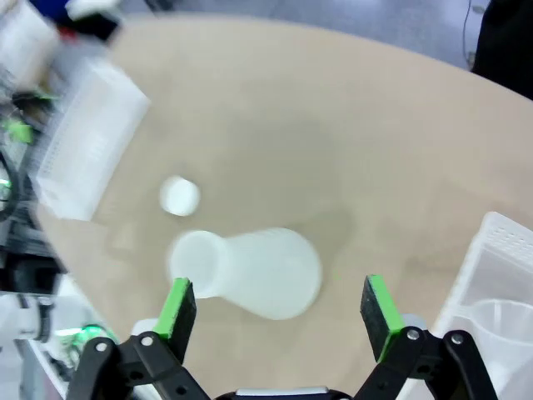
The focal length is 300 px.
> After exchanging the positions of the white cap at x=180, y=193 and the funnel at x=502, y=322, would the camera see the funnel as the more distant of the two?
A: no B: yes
B
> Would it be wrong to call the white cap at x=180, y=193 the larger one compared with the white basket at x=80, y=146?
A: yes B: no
A
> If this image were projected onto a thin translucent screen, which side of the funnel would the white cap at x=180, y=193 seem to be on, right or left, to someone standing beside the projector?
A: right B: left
B
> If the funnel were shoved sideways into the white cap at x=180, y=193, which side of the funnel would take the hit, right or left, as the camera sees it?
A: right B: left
B
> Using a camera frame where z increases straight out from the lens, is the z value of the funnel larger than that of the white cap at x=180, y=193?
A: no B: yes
A
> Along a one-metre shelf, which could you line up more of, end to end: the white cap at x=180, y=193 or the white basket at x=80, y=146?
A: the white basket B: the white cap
B
